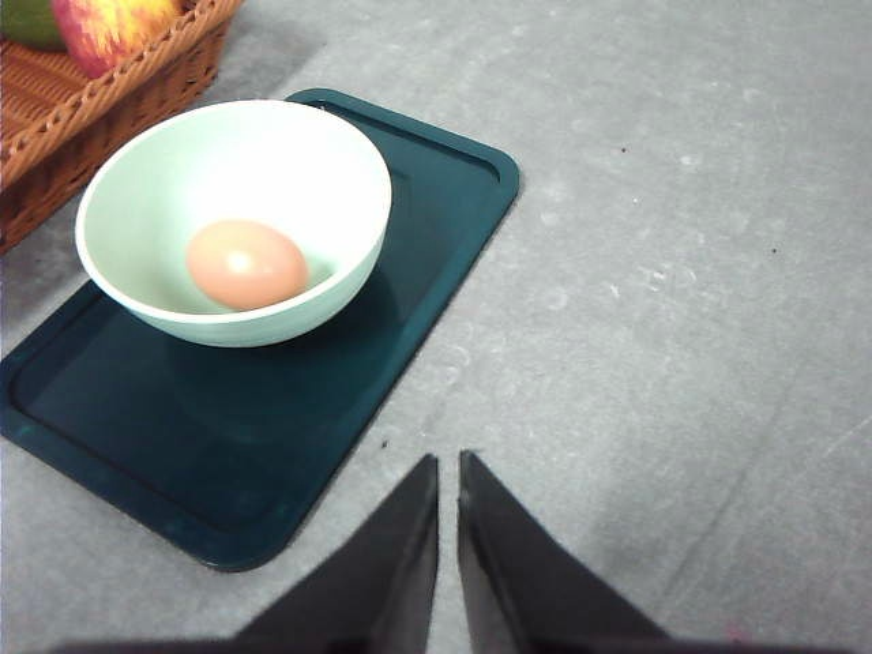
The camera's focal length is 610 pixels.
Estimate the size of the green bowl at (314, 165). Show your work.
True span ≈ 12.4 cm
Edges: (75, 223), (386, 223)
Apparent span = 386 - 75 = 311 px
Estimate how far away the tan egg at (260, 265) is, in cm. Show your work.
True span ≈ 5.3 cm
Edges: (187, 265), (307, 265)
Apparent span = 307 - 187 = 120 px
Distance = focal length * true span / apparent span = 610 * 5.3 / 120 = 26.9 cm
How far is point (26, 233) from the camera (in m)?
0.332
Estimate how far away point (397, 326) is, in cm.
30.6
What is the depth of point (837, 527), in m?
0.258
